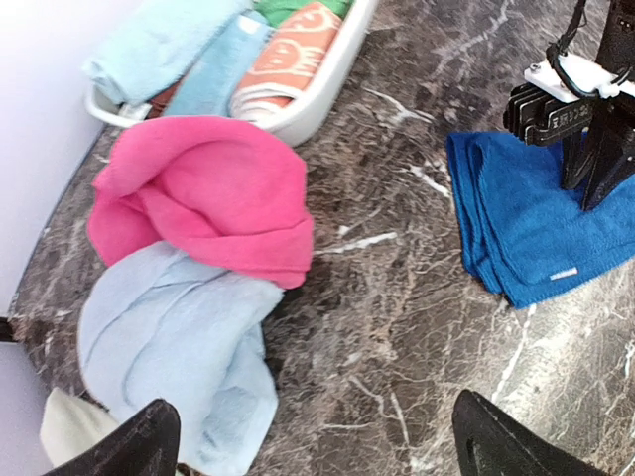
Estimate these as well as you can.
Q: distance left right from fingers to the pale blue towel seen at (x=203, y=93) (meters)? No need to be exact.
A: 0.10 m to the left.
Q: In the wrist image, what vertical offset does the pale blue towel seen at (x=203, y=93) have from the end effector's pointing axis (meters)? No need to be exact.
A: 0.09 m up.
Q: how far is the pale blue towel seen at (x=203, y=93) in front of gripper along the direction its pointing
Report lengths in meters. No need to be exact.
A: 0.25 m.
